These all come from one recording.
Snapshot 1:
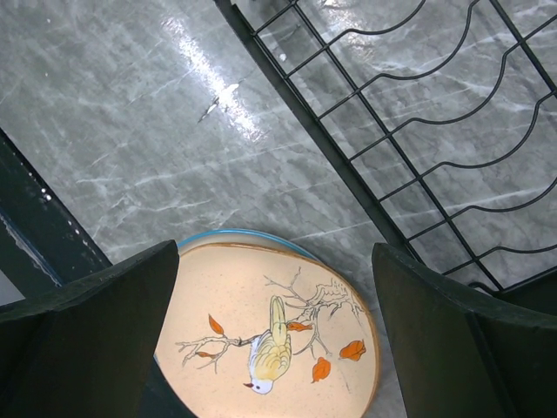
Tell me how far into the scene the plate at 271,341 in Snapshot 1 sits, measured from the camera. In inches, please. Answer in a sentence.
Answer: The plate at 271,341 in Snapshot 1 has a depth from the camera of 11.8 inches.
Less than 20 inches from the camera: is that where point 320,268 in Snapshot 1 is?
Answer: yes
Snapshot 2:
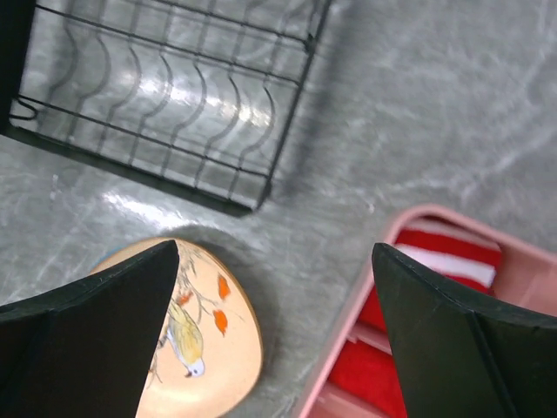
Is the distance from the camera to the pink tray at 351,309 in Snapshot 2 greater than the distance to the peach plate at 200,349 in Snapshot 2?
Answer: no
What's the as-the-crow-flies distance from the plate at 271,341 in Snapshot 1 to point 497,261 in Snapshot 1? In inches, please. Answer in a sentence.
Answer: As the crow flies, the plate at 271,341 in Snapshot 1 to point 497,261 in Snapshot 1 is 7.6 inches.
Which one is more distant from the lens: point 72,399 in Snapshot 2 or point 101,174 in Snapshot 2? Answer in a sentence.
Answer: Of point 72,399 in Snapshot 2 and point 101,174 in Snapshot 2, the more distant from the viewpoint is point 101,174 in Snapshot 2.
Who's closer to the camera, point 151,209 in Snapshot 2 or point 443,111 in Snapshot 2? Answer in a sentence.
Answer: Between point 443,111 in Snapshot 2 and point 151,209 in Snapshot 2, the nearer to the camera turns out to be point 443,111 in Snapshot 2.
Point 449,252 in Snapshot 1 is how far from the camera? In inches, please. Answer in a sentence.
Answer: The image puts point 449,252 in Snapshot 1 at a depth of 10.2 inches.
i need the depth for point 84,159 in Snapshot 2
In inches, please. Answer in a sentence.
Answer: The camera is separated from point 84,159 in Snapshot 2 by 12.3 inches.
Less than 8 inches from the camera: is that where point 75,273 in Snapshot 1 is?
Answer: no
